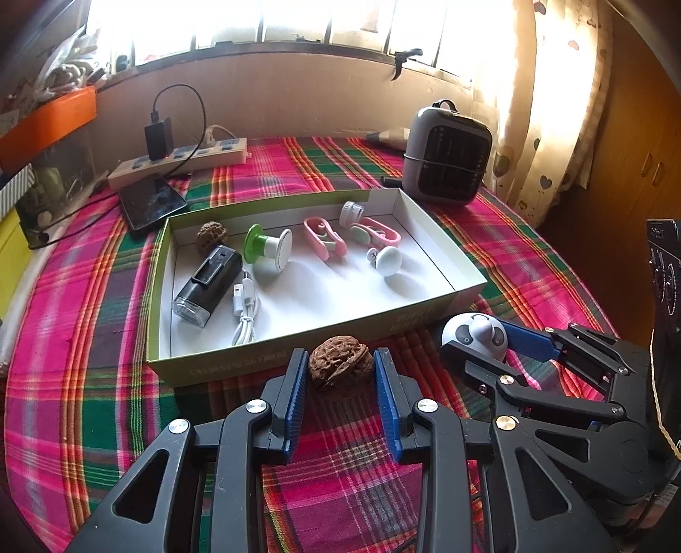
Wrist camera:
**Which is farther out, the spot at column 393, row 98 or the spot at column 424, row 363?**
spot at column 393, row 98

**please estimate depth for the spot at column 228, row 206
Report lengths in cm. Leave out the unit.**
21.2

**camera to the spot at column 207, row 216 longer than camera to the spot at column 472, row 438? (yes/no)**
yes

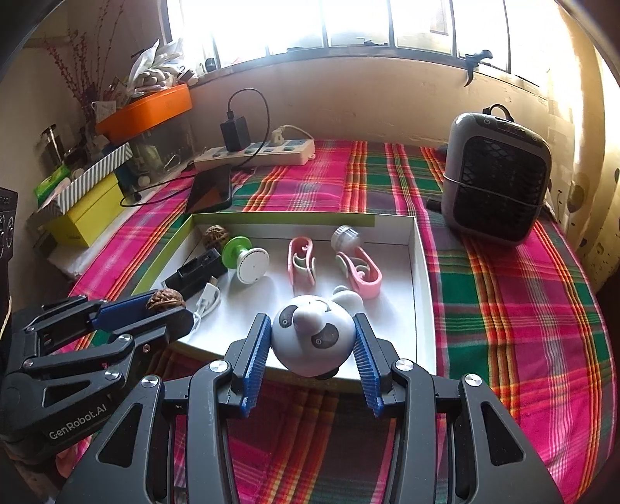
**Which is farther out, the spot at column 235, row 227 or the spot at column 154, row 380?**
spot at column 235, row 227

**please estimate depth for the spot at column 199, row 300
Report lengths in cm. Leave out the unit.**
19.5

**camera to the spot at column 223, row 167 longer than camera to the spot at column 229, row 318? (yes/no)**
yes

